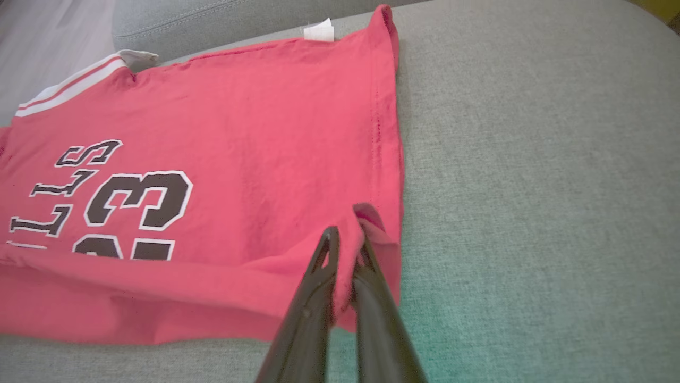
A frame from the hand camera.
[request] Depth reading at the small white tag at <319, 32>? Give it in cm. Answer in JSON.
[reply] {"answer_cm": 22.3}
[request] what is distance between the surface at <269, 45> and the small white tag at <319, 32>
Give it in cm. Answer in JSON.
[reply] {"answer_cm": 4.5}
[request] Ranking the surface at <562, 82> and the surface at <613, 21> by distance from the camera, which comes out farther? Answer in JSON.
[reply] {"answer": "surface at <613, 21>"}
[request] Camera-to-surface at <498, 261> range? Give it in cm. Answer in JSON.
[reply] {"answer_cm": 13.4}
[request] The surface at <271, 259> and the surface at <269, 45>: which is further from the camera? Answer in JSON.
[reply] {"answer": "surface at <269, 45>"}
